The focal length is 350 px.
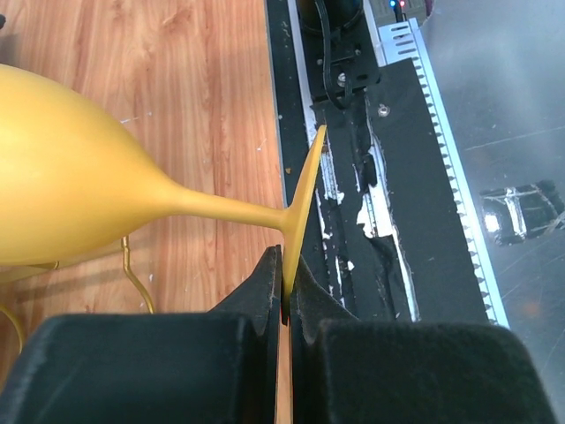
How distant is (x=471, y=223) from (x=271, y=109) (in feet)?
0.714

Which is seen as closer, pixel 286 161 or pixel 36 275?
pixel 286 161

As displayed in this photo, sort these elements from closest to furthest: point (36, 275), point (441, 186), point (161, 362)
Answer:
point (161, 362) < point (441, 186) < point (36, 275)

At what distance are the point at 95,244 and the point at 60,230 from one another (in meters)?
0.014

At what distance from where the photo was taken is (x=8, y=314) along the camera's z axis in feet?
1.076

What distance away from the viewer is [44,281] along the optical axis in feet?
1.172

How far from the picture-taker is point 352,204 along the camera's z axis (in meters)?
0.309

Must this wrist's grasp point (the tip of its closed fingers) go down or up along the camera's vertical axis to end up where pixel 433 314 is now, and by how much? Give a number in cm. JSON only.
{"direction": "down", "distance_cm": 5.8}

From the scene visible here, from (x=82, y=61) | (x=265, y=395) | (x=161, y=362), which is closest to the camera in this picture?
(x=161, y=362)

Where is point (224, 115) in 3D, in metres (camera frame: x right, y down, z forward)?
(-0.068, -0.107, 0.369)

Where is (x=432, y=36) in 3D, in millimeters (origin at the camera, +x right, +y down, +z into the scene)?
(144, -178, 340)

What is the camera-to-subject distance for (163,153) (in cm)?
37.2

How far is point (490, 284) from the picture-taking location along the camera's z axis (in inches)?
10.36

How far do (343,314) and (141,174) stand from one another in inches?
3.42

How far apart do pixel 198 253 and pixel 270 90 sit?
0.186 meters

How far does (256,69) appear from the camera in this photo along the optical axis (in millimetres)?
377

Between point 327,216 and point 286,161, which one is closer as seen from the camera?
point 327,216

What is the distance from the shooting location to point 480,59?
0.321 metres

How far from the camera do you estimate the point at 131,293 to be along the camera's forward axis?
33.1 centimetres

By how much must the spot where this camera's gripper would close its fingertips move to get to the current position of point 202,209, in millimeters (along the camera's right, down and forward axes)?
(-31, -20, -21)

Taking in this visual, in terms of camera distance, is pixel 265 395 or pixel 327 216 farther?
pixel 327 216

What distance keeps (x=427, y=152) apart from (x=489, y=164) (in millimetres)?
51

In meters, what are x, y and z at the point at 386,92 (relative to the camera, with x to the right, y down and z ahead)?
(0.094, -0.118, 0.330)

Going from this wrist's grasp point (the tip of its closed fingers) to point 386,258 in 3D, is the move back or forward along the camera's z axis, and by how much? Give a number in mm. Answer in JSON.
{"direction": "forward", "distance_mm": 138}

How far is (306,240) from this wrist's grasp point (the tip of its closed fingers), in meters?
0.163

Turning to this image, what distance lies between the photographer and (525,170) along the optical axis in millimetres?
282

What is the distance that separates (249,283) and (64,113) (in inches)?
3.43
